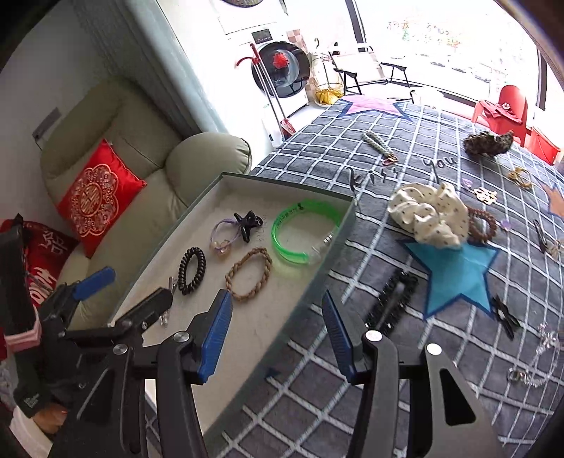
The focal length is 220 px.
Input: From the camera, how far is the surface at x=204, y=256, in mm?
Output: 263 mm
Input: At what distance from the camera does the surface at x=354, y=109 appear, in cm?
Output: 39.8 cm
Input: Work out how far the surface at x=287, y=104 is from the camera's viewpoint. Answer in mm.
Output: 1540 mm
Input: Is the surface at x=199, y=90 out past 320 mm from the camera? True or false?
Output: true
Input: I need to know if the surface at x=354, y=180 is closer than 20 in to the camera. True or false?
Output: true
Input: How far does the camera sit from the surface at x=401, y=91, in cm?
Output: 103.9 cm
